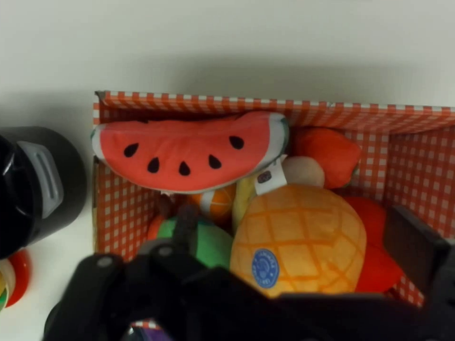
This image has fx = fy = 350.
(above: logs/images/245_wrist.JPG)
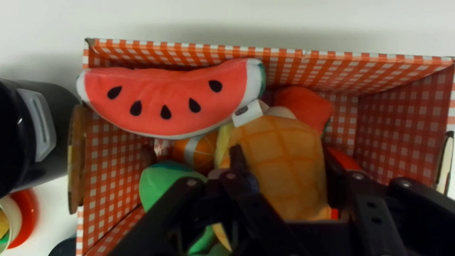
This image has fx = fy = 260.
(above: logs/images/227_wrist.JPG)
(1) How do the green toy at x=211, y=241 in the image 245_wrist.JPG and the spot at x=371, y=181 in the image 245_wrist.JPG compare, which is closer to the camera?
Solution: the green toy at x=211, y=241 in the image 245_wrist.JPG
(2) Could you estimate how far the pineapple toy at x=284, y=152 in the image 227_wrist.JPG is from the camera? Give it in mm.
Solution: 152 mm
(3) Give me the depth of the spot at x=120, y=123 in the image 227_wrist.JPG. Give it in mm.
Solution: 194 mm
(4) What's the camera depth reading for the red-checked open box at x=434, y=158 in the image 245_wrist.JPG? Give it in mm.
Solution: 256 mm
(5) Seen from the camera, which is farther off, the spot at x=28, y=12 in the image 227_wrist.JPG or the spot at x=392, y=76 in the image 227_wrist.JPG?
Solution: the spot at x=28, y=12 in the image 227_wrist.JPG
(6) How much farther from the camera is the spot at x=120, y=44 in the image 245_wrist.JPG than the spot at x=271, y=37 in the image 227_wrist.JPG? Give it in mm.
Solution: 63 mm
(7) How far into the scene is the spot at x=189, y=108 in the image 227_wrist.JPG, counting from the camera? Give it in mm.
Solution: 187 mm
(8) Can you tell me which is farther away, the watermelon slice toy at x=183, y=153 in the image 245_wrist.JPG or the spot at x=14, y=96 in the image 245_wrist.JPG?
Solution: the spot at x=14, y=96 in the image 245_wrist.JPG
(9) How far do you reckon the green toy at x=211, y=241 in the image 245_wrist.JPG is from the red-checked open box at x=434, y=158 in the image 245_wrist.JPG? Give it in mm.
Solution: 175 mm
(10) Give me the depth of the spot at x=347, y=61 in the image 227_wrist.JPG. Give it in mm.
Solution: 173 mm
